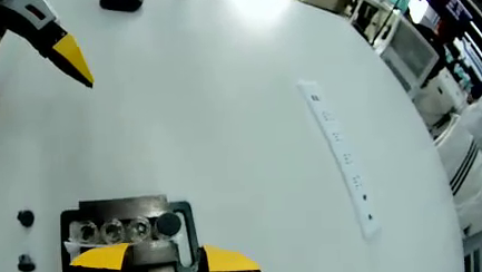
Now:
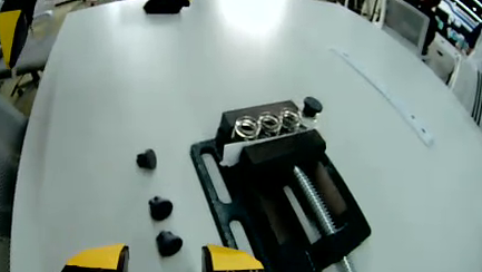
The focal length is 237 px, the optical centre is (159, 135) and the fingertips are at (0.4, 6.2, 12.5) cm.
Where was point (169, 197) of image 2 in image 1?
[34, 258]
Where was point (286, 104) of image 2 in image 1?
[153, 202]
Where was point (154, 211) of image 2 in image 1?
[20, 267]
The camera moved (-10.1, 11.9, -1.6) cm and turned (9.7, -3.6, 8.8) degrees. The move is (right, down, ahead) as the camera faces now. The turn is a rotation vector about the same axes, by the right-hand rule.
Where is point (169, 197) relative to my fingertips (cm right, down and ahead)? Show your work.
Match in image 1: (34, 258)
Lens distortion: too large to triangulate
Estimated depth ≈ 19.4 cm
Right of the camera = (x - centre x) · depth / focal length = (169 - 159) · 19.4 / 237 = 0.8 cm
Down from the camera = (y - centre y) · depth / focal length = (197 - 135) · 19.4 / 237 = 5.1 cm
Offset = (right, down, depth) - fingertips = (0.8, 5.1, 19.4) - (0.4, 6.2, 12.5) = (0.4, -1.1, 6.9) cm
Between the fingers? no
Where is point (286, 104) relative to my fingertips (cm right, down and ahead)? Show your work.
Match in image 1: (153, 202)
Lens distortion: large, but it has little effect on this depth
With the camera's turn undone = (153, 202) rotated by (-9.7, 3.6, -8.8) degrees = (182, 247)
Disparity in y = 247 - 104 = 143 px
Pixels from centre = 247 - 135 = 112 px
Depth = (focal length · move down - pixels from centre · move ahead) / disparity = (237 · 11.9 - 112 · (-1.6)) / 143 = (2820.3 - (-179.2)) / 143 = 2999.5 / 143 = 21.0 cm
Right of the camera ≈ 12.7 cm
Down from the camera ≈ -3.1 cm
Offset = (right, down, depth) - fingertips = (12.7, -3.1, 21.0) - (0.4, 6.2, 12.5) = (12.3, -9.3, 8.5) cm
Between the fingers? no
